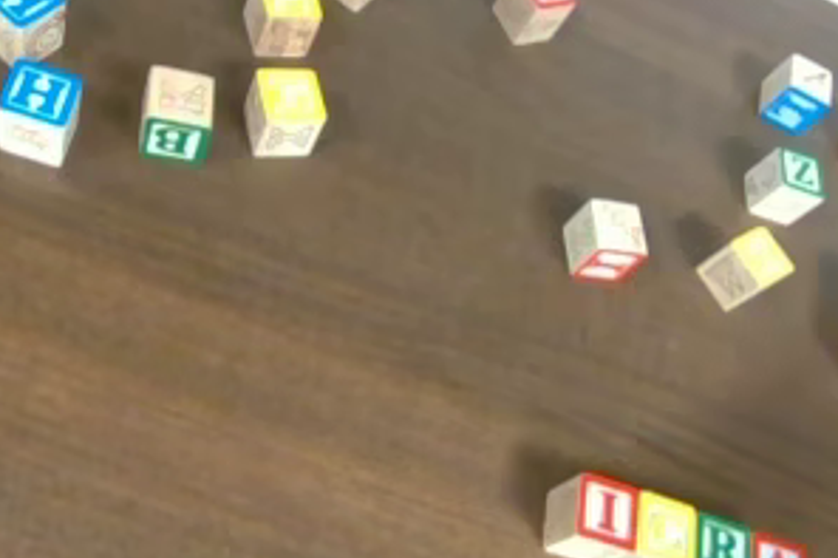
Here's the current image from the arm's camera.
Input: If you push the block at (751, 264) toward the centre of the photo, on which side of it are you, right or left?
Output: right
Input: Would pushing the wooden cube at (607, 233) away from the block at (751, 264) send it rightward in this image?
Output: no
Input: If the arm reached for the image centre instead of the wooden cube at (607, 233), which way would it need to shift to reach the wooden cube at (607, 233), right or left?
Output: right
